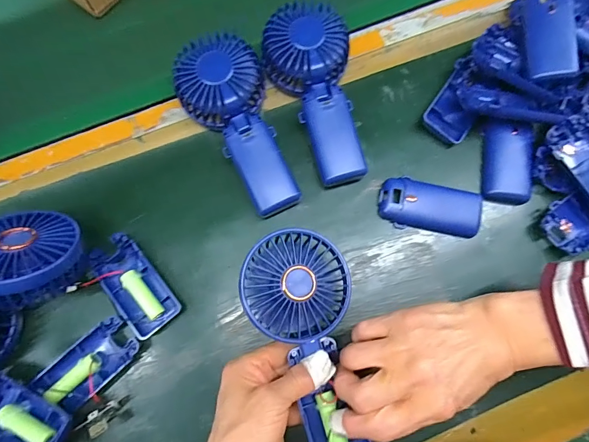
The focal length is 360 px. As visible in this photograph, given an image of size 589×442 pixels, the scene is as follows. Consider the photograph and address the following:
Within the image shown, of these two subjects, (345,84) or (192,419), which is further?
(345,84)

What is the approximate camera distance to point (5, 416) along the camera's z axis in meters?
0.286

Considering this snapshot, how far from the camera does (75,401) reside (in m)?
0.308

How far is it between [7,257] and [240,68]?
24.7 centimetres

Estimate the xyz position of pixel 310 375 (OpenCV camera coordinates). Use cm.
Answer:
(1.2, 11.0, 25.8)

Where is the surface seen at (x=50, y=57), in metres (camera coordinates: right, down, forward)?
(-0.324, -0.217, 0.483)

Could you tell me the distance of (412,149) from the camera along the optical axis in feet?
1.194

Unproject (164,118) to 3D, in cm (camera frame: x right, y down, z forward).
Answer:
(-13.3, -10.5, 37.2)

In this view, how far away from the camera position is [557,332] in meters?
0.226

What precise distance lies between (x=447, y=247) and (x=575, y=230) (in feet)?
0.391

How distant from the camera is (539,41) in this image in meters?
0.352

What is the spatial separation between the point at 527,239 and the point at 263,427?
11.49 inches

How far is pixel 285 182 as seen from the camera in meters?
0.333

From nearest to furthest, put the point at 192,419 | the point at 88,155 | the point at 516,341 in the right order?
the point at 516,341
the point at 192,419
the point at 88,155

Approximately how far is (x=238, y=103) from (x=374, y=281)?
0.676 feet

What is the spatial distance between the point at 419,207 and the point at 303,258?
4.63 inches

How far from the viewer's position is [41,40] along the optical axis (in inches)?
18.64

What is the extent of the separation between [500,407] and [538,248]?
0.487ft

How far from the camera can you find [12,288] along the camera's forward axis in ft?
0.876

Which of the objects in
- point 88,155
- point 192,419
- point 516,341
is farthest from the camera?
point 88,155

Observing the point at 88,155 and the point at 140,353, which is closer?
the point at 140,353

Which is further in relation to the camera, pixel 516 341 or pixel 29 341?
pixel 29 341

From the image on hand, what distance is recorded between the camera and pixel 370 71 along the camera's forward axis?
381 millimetres
